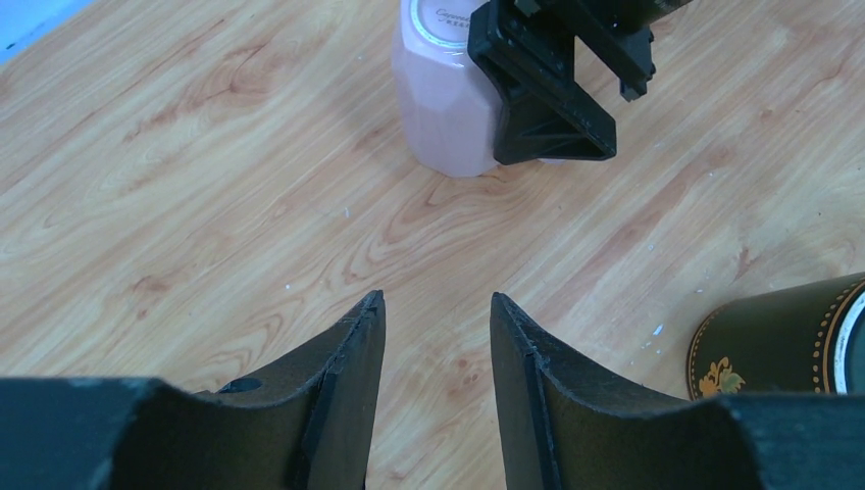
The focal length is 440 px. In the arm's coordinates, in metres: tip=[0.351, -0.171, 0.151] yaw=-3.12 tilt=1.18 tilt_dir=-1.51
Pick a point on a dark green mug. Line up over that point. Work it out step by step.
Dark green mug: at (779, 342)
Going straight down, the gripper lands at: (456, 338)
Offset right in the picture ≈ 0.148 m
Offset up in the picture ≈ -0.008 m
Picture right, in the arm's axes = (cos(yaw), sin(yaw)) = (cos(-3.12), sin(-3.12)) = (-1.000, -0.022)
Picture up, in the arm's axes = (-sin(yaw), cos(yaw)) = (0.022, -1.000)
Move = offset right × picture right + offset up × picture up = 0.148 × (-1.000, -0.022) + (-0.008) × (0.022, -1.000) = (-0.148, 0.005) m
Target = tip + move = (0.351, -0.171) + (-0.148, 0.005) = (0.203, -0.166) m
Length of the move = √((-0.148)² + 0.005²) = 0.148 m
Lined up already (within 0.02 m)? 0.148 ≥ 0.02, so no
